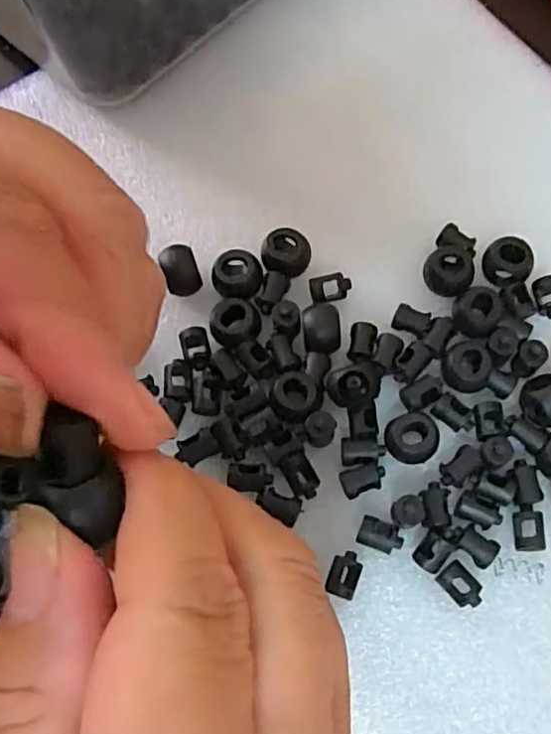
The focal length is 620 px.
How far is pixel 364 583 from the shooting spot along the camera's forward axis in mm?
195

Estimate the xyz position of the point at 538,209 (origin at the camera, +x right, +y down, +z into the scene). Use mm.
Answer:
(103, -61, 239)

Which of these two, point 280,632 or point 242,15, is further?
point 242,15

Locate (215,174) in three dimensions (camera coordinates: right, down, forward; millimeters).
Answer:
(-22, -75, 257)

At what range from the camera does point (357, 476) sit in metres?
0.199

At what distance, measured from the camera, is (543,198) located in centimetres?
24.0

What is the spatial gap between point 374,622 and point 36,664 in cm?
12.3

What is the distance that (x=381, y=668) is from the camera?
0.610ft

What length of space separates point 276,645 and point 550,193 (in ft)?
0.691

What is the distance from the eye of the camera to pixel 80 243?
0.110m

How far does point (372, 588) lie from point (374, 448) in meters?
0.046

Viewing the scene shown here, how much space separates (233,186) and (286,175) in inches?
0.83

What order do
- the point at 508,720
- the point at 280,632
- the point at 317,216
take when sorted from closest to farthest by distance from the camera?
1. the point at 280,632
2. the point at 508,720
3. the point at 317,216

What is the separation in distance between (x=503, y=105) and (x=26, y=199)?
0.692 feet

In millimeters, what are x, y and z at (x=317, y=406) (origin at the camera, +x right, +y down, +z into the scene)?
(15, 14, 206)

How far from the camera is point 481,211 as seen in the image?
0.240m

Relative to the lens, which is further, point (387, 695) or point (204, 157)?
point (204, 157)

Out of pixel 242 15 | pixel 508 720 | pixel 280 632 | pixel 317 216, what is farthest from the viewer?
pixel 242 15

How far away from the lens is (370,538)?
193mm

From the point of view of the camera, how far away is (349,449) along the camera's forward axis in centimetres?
20.3

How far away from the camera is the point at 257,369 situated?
0.215 m

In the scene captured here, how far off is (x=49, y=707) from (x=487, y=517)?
144 mm

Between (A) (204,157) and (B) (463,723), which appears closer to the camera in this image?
(B) (463,723)
